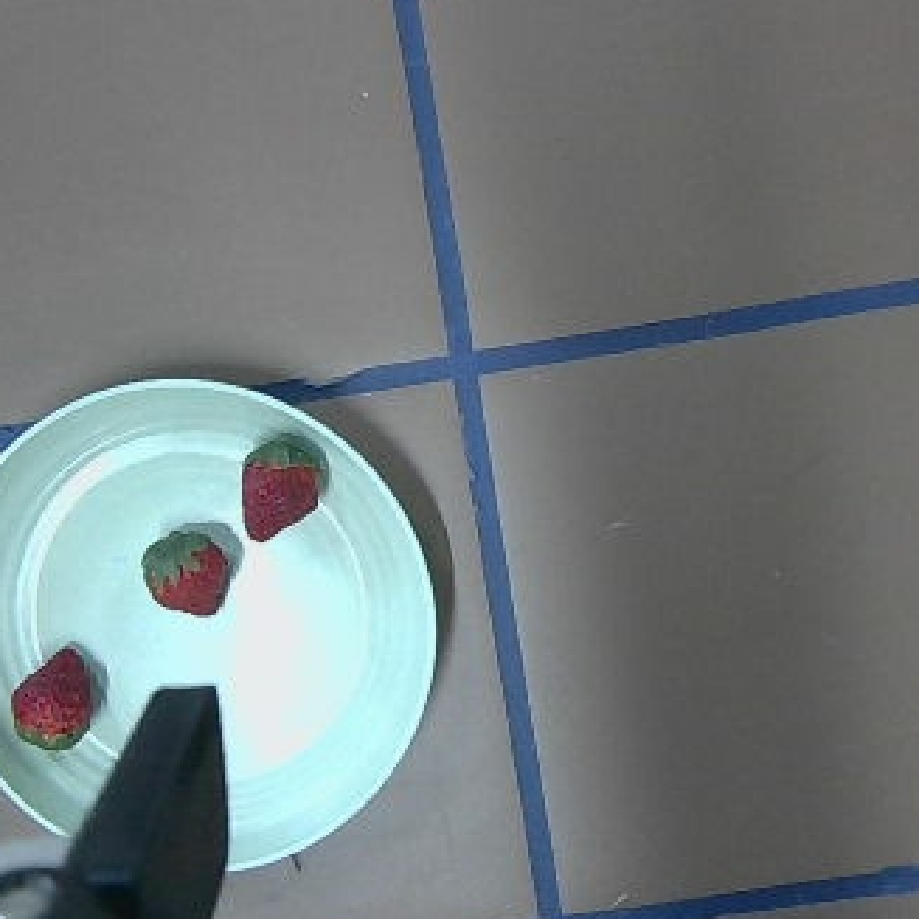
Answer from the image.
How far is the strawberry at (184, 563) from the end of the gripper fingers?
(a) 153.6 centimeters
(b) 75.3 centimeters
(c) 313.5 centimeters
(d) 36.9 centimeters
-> d
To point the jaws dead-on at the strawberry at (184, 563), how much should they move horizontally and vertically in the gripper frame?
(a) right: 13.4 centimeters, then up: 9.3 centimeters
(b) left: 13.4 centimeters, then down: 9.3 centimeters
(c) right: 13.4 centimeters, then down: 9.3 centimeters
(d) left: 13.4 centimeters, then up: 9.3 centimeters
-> b
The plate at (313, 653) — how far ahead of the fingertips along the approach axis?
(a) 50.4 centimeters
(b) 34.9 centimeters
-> b
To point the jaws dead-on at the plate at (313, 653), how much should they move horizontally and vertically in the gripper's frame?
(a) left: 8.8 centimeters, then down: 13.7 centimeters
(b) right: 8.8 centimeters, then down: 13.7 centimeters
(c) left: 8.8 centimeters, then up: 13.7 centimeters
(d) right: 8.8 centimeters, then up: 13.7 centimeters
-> a
